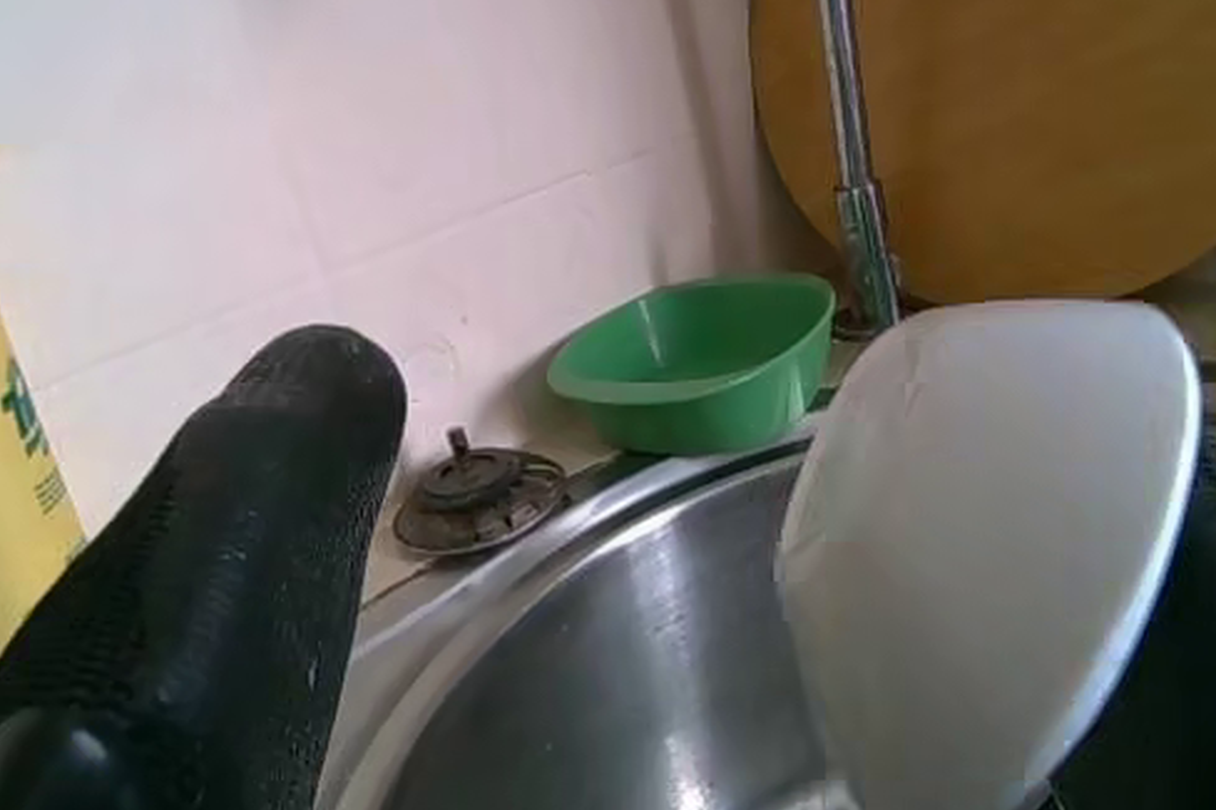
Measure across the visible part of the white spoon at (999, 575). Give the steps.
Actual span: about 2.7 cm
Opposite edges: (790, 512), (1145, 619)
Span in pixels = sqrt((1145 - 790)^2 + (619 - 512)^2) = 371 px
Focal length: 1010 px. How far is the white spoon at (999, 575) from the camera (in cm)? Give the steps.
Depth = focal length * actual span / span in pixels = 1010 * 2.7 / 371 = 7.4 cm
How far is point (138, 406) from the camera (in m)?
0.36
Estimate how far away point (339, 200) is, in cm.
41.7
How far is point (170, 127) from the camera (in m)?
0.37
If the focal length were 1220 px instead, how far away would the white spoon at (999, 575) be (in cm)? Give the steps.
Depth = focal length * actual span / span in pixels = 1220 * 2.7 / 371 = 8.9 cm
